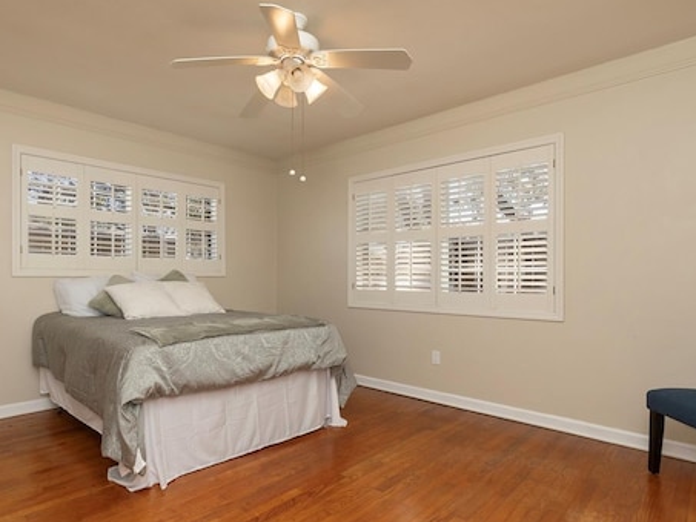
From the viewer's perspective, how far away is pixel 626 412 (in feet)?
9.94

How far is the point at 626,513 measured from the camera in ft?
7.08

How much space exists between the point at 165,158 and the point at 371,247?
224cm

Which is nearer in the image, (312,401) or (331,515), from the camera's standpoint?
(331,515)

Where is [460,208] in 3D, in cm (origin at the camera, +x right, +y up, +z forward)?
(93, 44, 382)

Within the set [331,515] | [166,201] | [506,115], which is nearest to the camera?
[331,515]

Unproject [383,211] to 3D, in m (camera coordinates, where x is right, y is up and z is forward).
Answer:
(0.32, 0.48, 4.33)

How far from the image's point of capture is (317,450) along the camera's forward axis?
9.03 feet

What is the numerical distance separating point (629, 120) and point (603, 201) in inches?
21.1

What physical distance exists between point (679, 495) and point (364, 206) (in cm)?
314

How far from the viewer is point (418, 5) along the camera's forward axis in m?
2.37

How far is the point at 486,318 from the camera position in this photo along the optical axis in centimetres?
365

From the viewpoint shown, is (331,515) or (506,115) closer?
(331,515)

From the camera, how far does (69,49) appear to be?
2628mm

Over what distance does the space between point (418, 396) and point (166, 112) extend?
132 inches

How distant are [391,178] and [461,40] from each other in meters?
1.64

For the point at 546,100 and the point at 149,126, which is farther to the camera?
the point at 149,126

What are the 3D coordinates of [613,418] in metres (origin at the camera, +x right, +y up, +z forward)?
(1.75, -1.06, 3.07)

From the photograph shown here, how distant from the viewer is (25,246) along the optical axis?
326cm

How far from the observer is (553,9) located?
2486 millimetres

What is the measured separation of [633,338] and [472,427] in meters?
1.21

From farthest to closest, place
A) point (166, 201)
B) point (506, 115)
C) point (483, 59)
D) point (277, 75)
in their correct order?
1. point (166, 201)
2. point (506, 115)
3. point (483, 59)
4. point (277, 75)

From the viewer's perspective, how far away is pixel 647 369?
2.98 m
